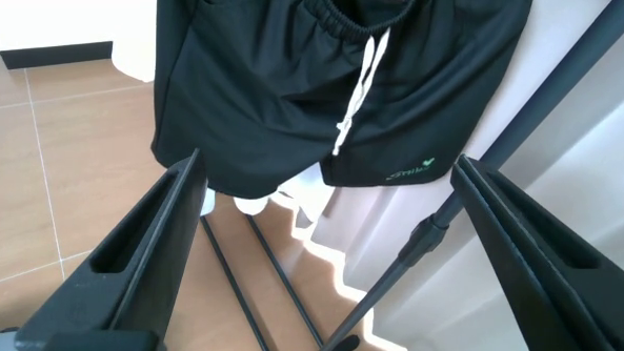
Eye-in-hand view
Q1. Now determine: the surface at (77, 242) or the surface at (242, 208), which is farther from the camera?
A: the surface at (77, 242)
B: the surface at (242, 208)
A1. A: the surface at (77, 242)

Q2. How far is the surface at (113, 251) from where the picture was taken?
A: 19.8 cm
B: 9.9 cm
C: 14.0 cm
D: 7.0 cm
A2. B: 9.9 cm

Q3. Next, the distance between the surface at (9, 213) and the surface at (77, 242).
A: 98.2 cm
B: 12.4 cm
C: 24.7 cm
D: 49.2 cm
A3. C: 24.7 cm

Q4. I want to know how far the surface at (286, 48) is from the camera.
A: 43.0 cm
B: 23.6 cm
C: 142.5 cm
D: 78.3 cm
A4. A: 43.0 cm

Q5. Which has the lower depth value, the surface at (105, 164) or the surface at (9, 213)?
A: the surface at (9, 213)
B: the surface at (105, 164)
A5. A: the surface at (9, 213)

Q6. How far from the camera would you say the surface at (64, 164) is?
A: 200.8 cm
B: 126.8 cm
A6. B: 126.8 cm

